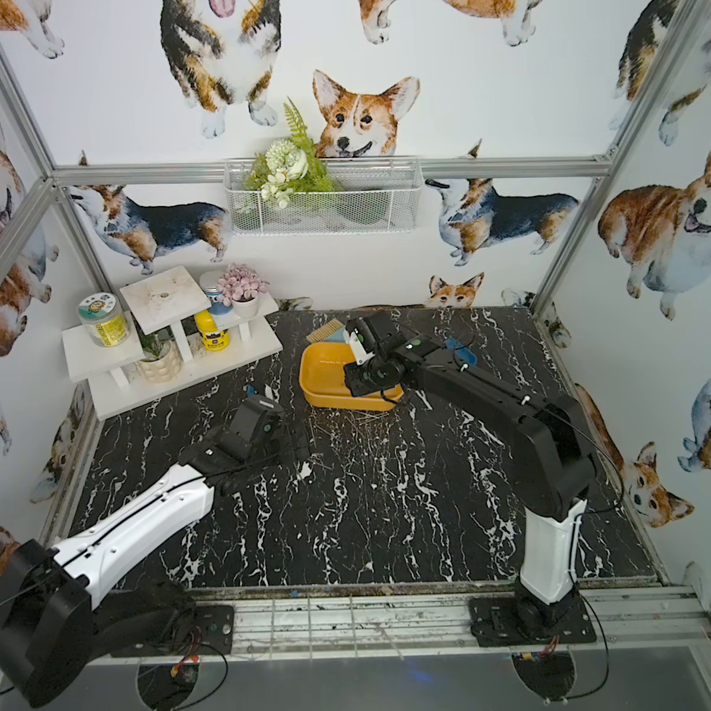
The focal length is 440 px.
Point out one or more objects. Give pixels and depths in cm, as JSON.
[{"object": "pink flowers in white pot", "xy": [240, 288], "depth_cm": 92.9}, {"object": "small green plant woven pot", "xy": [161, 359], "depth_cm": 102.8}, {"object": "artificial green white flower bouquet", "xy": [292, 165], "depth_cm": 78.5}, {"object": "white tiered display shelf", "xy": [183, 342], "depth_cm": 106.0}, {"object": "yellow bottle with blue cap", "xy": [214, 339], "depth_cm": 109.2}, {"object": "aluminium front rail frame", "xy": [268, 620], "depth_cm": 76.4}]
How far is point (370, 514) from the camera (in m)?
0.878
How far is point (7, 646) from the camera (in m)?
0.418
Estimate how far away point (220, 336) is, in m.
1.094
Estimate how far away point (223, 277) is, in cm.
95.2
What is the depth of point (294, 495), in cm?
91.0
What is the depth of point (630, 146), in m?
0.899
